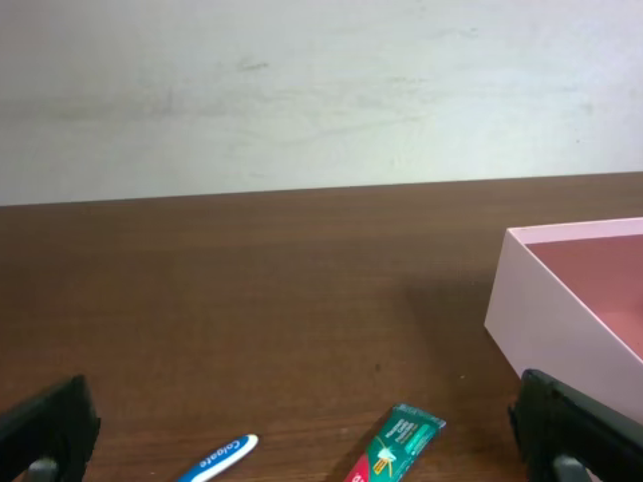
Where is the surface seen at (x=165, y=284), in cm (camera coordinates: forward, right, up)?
(42.6, -15.5, -4.3)

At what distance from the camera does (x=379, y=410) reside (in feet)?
0.972

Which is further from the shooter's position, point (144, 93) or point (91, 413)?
point (144, 93)

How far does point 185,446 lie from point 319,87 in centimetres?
44.5

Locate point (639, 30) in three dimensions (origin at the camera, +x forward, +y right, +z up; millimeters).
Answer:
(559, 402, 267)

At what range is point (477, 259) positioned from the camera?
0.457 meters

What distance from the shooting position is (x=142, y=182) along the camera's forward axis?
60.2 centimetres

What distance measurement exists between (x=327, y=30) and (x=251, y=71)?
0.106 m

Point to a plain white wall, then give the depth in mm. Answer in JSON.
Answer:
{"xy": [281, 94], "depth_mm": 561}

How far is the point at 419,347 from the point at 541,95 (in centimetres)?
42.9

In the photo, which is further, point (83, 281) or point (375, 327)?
point (83, 281)

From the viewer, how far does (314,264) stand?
1.489ft

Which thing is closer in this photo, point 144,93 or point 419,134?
point 144,93

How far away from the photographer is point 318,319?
1.244 ft

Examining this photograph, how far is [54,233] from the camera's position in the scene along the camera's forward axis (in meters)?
0.522

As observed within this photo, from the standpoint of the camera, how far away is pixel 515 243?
12.15 inches

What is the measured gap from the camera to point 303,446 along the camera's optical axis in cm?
27.2

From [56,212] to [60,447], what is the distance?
58.9cm
